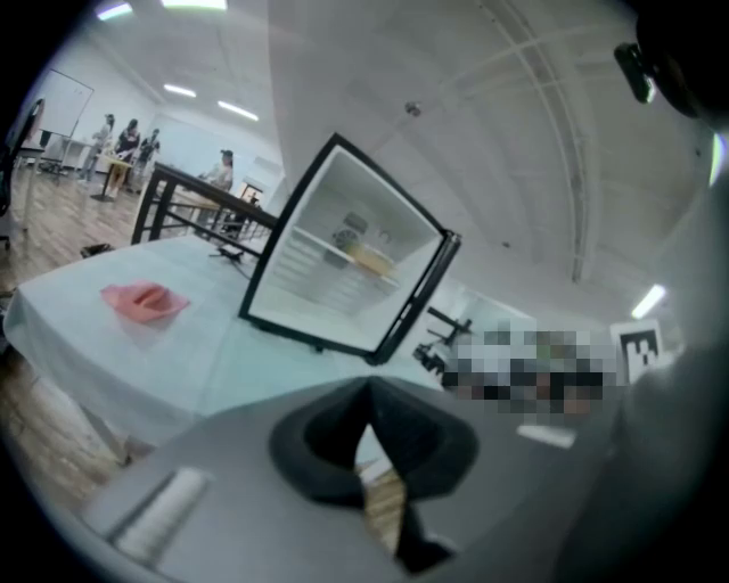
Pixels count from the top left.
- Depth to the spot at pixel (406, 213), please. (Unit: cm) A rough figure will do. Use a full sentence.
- Looking through the camera, the spot at pixel (406, 213) is about 43 cm away.
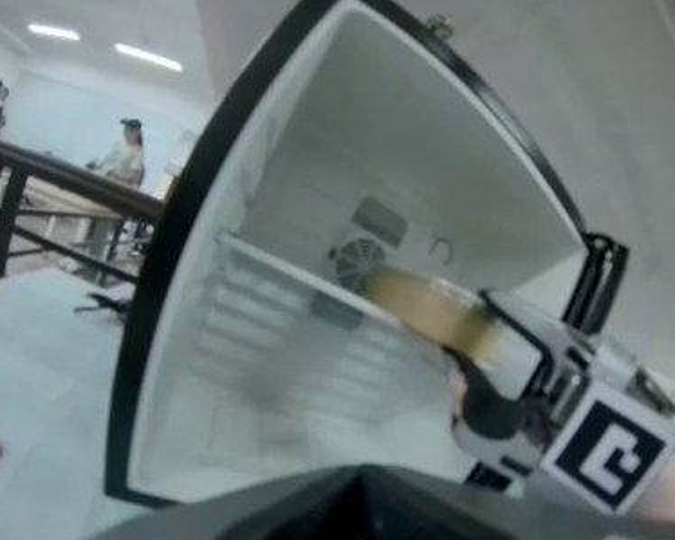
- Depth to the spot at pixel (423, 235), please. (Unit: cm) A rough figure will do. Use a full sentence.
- Looking through the camera, the spot at pixel (423, 235) is about 42 cm away.
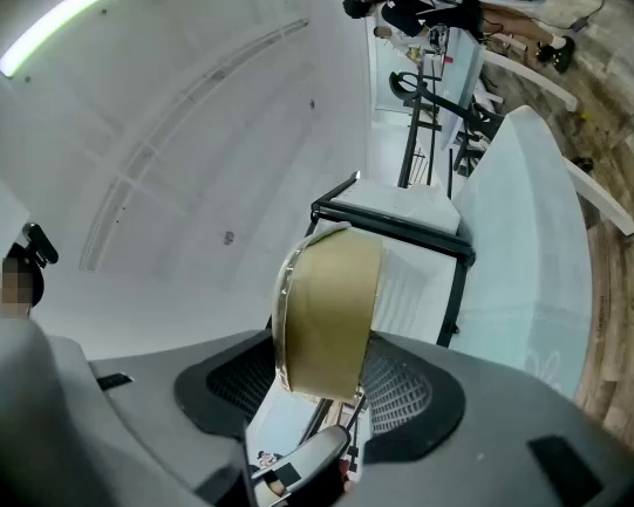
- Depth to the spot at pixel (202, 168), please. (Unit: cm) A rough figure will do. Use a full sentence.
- Looking through the camera, the spot at pixel (202, 168) is about 190 cm away.
